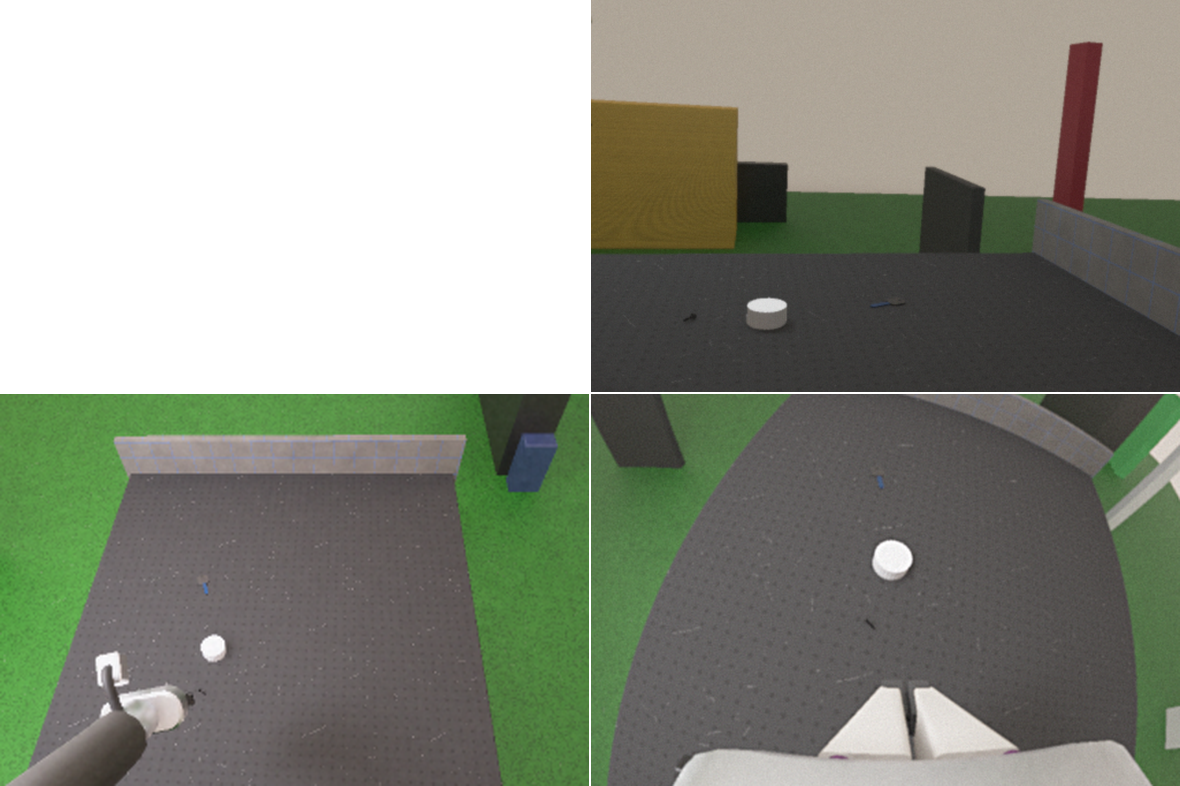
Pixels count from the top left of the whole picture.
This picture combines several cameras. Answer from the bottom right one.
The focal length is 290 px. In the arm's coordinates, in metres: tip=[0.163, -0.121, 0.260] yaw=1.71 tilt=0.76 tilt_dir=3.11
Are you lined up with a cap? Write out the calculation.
Cap: at (891, 560)
Spot straight below the gripper: (853, 710)
Gap right in the picture ≈ 0.037 m
Gap up in the picture ≈ 0.182 m
Picture right, in the arm's axes = (cos(yaw), sin(yaw)) = (cos(1.71), sin(1.71)) = (-0.139, 0.990)
Picture up, in the arm's axes = (-sin(yaw), cos(yaw)) = (-0.990, -0.139)
Move = gap right · picture right + gap up · picture up = 0.037 · (-0.139, 0.990) + 0.182 · (-0.990, -0.139) = (-0.185, 0.011) m
New position = tip + move = (0.163, -0.121) + (-0.185, 0.011) = (-0.022, -0.110) m
Distance to move = √((-0.185)² + 0.011²) = 0.185 m
Lined up (within 0.02 m)? 0.185 ≥ 0.02, so no
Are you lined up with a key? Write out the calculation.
Key: at (877, 474)
Spot straight below the gripper: (853, 710)
Gap right in the picture ≈ 0.018 m
Gap up in the picture ≈ 0.361 m
Picture right, in the arm's axes = (cos(yaw), sin(yaw)) = (cos(1.71), sin(1.71)) = (-0.139, 0.990)
Picture up, in the arm's axes = (-sin(yaw), cos(yaw)) = (-0.990, -0.139)
Move = gap right · picture right + gap up · picture up = 0.018 · (-0.139, 0.990) + 0.361 · (-0.990, -0.139) = (-0.360, -0.032) m
New position = tip + move = (0.163, -0.121) + (-0.360, -0.032) = (-0.197, -0.153) m
Distance to move = √((-0.360)² + (-0.032)²) = 0.361 m
Lined up (within 0.02 m)? 0.361 ≥ 0.02, so no
